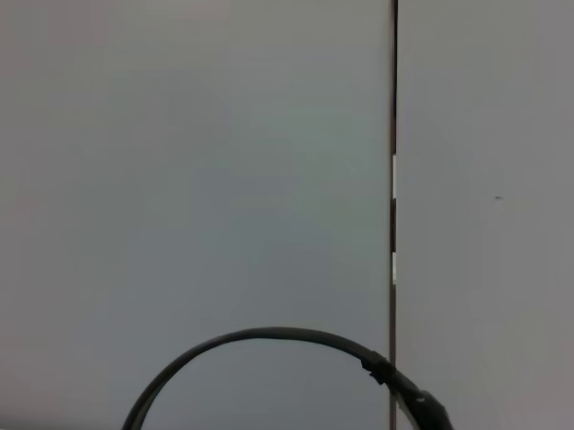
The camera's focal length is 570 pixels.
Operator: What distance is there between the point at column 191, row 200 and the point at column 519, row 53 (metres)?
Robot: 0.279
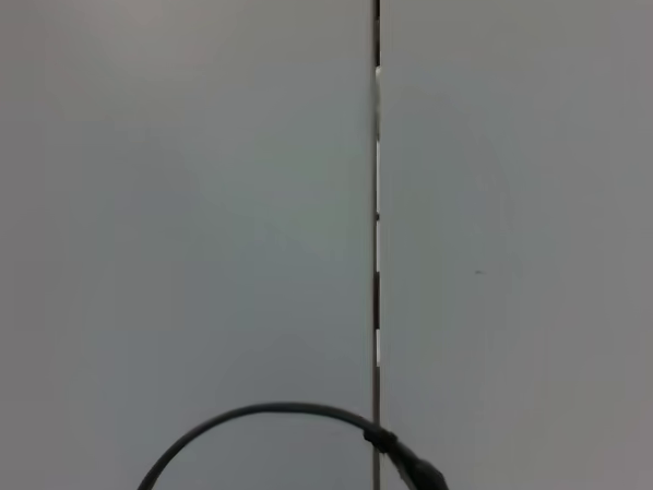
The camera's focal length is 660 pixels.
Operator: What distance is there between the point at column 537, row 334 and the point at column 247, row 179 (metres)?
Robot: 0.242
